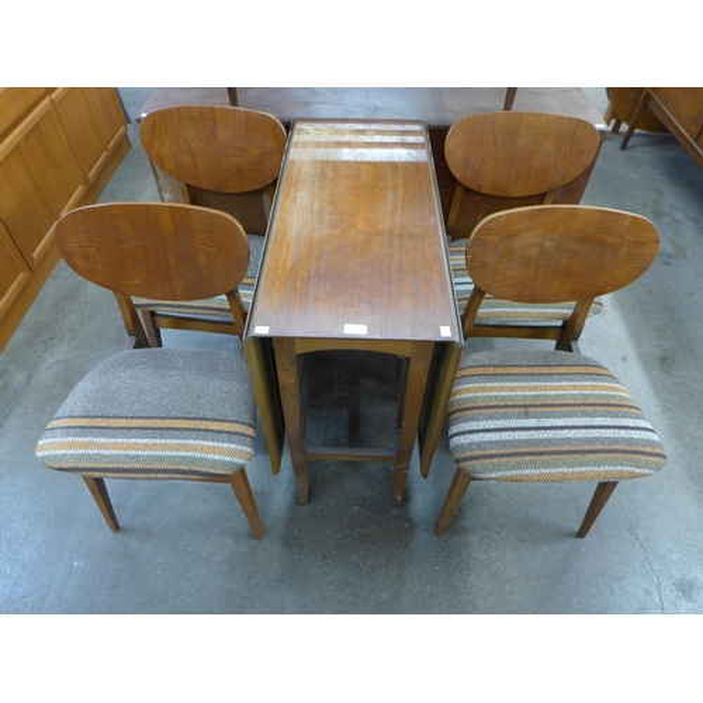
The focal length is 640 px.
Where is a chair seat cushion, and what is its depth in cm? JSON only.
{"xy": [155, 416], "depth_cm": 145.3}
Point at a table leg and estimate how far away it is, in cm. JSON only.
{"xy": [293, 412], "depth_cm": 148.5}
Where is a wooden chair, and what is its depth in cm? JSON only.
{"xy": [158, 383], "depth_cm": 151.1}
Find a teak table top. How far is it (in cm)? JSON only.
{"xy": [356, 238], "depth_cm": 146.6}
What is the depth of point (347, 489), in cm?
184.6
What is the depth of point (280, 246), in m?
1.446
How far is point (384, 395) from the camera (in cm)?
206.7
